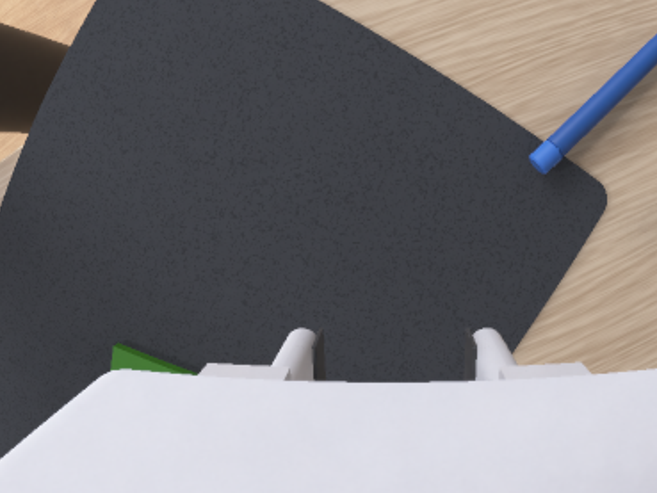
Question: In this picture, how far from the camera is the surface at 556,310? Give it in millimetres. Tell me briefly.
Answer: Maybe 252 millimetres.

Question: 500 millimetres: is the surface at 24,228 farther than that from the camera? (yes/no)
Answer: No

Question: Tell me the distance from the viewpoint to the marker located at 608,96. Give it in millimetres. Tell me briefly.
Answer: It's 218 millimetres away.

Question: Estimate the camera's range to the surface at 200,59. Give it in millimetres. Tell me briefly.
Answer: The depth is 248 millimetres.

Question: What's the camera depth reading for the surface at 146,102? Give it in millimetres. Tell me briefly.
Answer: 255 millimetres.

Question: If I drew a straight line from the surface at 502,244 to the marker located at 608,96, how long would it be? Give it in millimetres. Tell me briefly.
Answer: Looks like 93 millimetres.

